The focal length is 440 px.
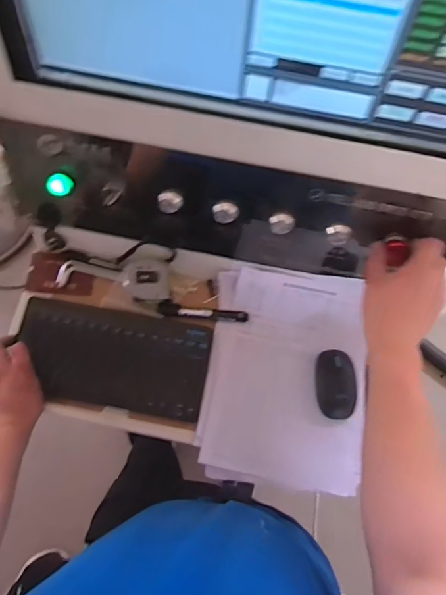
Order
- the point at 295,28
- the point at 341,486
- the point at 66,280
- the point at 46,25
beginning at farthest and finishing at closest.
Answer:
the point at 66,280
the point at 341,486
the point at 46,25
the point at 295,28

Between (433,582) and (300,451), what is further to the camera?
(300,451)

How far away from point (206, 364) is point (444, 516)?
13.65 inches

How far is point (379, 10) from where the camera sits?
1.252 feet

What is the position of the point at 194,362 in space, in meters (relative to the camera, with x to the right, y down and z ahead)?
(-0.042, 0.095, 0.637)

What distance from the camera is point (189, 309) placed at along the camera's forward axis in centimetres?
65.8

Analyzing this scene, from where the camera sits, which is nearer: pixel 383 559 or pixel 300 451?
pixel 383 559

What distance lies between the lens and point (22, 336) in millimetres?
646

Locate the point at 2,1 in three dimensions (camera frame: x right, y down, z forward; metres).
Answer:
(-0.219, -0.294, 0.436)

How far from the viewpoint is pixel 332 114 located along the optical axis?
470 millimetres

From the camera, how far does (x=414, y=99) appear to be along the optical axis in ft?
1.431

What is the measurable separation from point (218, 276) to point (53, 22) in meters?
0.365

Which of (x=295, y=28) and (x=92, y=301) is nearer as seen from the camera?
(x=295, y=28)

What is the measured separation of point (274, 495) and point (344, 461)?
92.4 cm

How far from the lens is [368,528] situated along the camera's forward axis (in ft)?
1.417

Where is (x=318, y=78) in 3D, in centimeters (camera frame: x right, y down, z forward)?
(9.5, -21.9, 43.9)

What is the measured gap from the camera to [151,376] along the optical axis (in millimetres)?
629

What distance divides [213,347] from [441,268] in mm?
320

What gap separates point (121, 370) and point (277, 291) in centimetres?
25.5

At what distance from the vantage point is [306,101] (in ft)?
1.510

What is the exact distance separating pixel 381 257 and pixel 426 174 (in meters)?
0.122

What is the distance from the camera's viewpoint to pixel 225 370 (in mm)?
632

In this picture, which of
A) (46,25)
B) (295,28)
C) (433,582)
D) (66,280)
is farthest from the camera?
(66,280)
